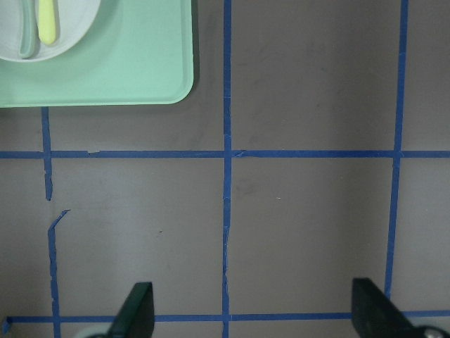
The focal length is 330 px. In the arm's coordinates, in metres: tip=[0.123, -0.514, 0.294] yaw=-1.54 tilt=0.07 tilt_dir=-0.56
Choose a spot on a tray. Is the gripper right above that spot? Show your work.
Tray: at (133, 58)
Where the gripper would land: (229, 201)
Offset right in the image: about -0.121 m
Offset up in the image: about 0.194 m
Image right, in the arm's axes = (cos(yaw), sin(yaw)) = (cos(-1.54), sin(-1.54)) = (0.031, -1.000)
Image up, in the arm's axes = (-sin(yaw), cos(yaw)) = (1.000, 0.031)
Move = offset right * image right + offset up * image up = -0.121 * (0.031, -1.000) + 0.194 * (1.000, 0.031) = (0.190, 0.127) m
Target = tip + move = (0.123, -0.514) + (0.190, 0.127) = (0.313, -0.387) m
Distance to move = sqrt(0.190^2 + 0.127^2) = 0.229 m
Lined up (within 0.02 m)? 0.229 >= 0.02, so no
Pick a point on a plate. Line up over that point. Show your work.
Plate: at (75, 14)
Where the gripper would land: (229, 201)
Offset right in the image: about -0.192 m
Offset up in the image: about 0.249 m
Image right, in the arm's axes = (cos(yaw), sin(yaw)) = (cos(-1.54), sin(-1.54)) = (0.031, -1.000)
Image up, in the arm's axes = (-sin(yaw), cos(yaw)) = (1.000, 0.031)
Move = offset right * image right + offset up * image up = -0.192 * (0.031, -1.000) + 0.249 * (1.000, 0.031) = (0.243, 0.200) m
Target = tip + move = (0.123, -0.514) + (0.243, 0.200) = (0.366, -0.314) m
Distance to move = sqrt(0.243^2 + 0.200^2) = 0.315 m
Lined up before moving (within 0.02 m)? 0.315 >= 0.02, so no
